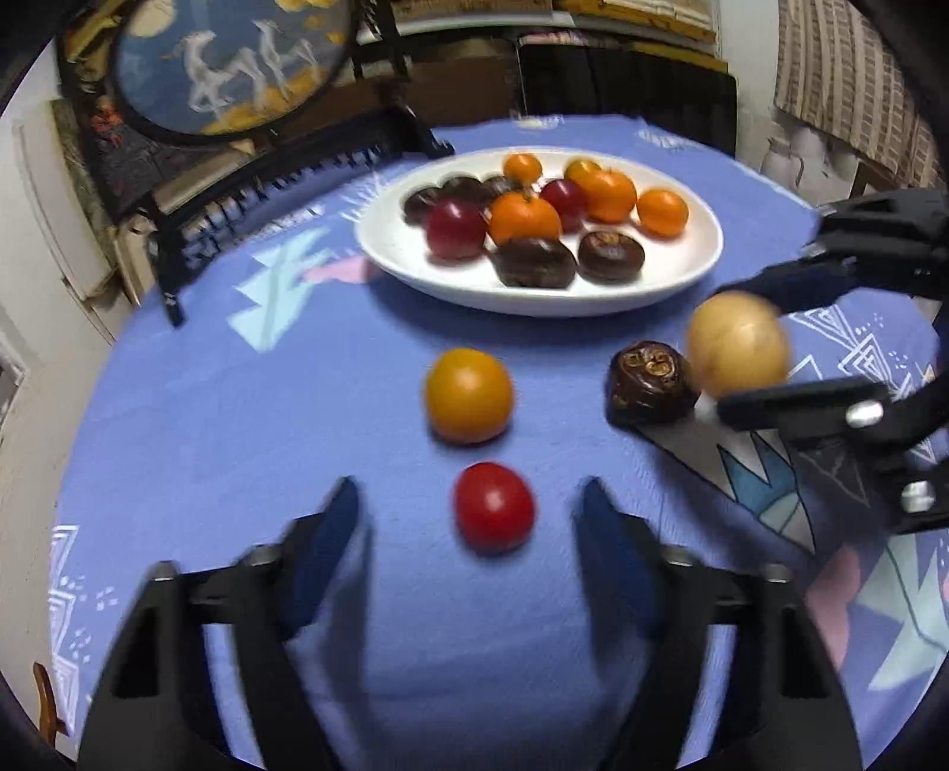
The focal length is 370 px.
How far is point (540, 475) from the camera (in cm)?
13.9
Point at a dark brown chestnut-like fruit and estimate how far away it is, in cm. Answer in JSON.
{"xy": [650, 382], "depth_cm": 13.6}
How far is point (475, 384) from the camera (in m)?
0.133
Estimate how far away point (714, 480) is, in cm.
12.5
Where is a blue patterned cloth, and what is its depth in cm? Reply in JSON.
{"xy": [267, 416], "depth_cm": 17.5}
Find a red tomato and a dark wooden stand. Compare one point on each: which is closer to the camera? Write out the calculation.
Red tomato: pixel (493, 506), depth ≈ 11.0 cm
Dark wooden stand: pixel (284, 171), depth ≈ 33.0 cm
Compare the depths: 11.0 < 33.0
Closer: red tomato
